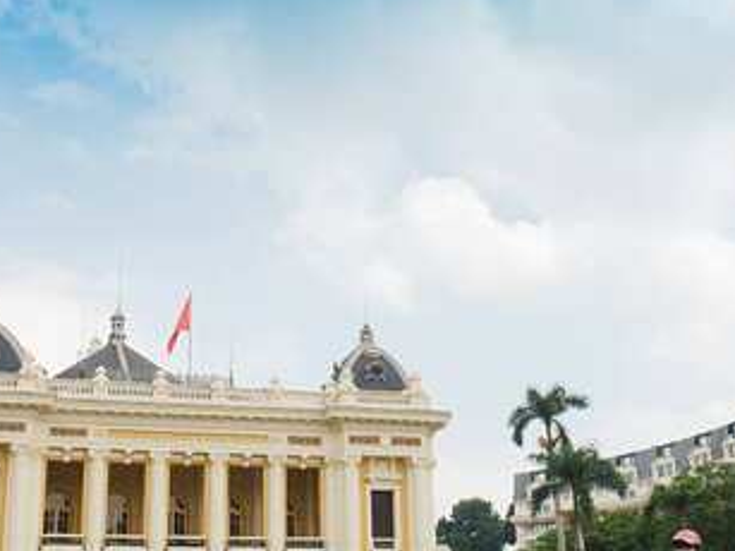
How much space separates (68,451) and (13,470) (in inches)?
103

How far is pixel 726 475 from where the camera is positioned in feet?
203

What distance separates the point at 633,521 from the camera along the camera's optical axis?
69.0 meters

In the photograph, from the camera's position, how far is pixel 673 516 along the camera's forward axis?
61.6 meters

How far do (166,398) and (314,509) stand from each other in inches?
380

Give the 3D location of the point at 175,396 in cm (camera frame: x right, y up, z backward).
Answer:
(-850, -535, -5492)

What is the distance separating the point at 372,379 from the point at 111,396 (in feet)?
41.1

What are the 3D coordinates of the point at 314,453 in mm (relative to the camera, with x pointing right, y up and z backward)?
(-2405, -8077, -56468)

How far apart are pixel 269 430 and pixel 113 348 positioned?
35.6ft

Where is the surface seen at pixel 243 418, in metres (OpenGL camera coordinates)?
(-5.57, -6.35, -55.41)

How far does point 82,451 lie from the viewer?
175 feet

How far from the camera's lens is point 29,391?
5228 centimetres

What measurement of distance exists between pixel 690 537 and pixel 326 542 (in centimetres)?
4845

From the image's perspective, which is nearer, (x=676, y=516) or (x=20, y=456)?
(x=20, y=456)

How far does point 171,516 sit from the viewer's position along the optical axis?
58446 mm

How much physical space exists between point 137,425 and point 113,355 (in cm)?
822

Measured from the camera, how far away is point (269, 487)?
55372 mm

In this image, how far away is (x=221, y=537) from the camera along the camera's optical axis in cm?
5383

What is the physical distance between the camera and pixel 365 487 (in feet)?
184
